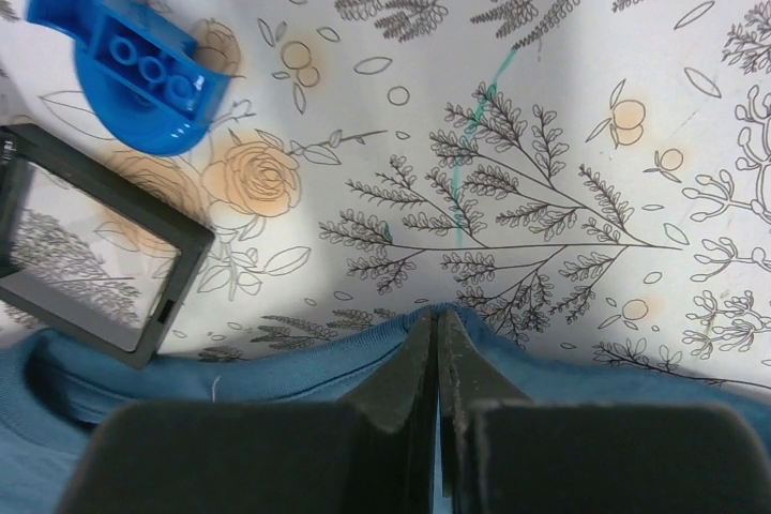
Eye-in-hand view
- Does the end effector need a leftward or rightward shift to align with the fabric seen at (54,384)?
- left
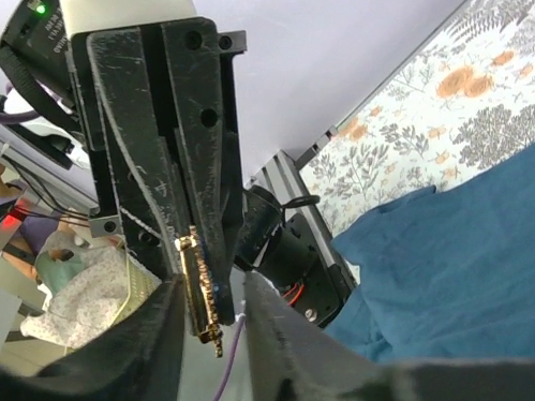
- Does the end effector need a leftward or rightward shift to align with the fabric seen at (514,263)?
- right
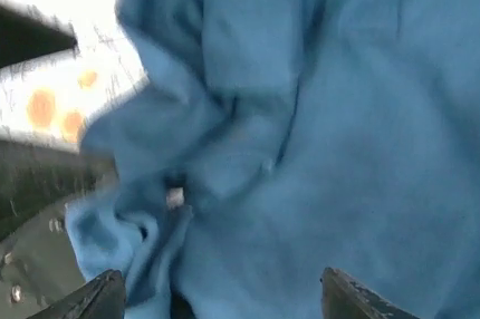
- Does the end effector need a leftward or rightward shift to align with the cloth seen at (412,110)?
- right
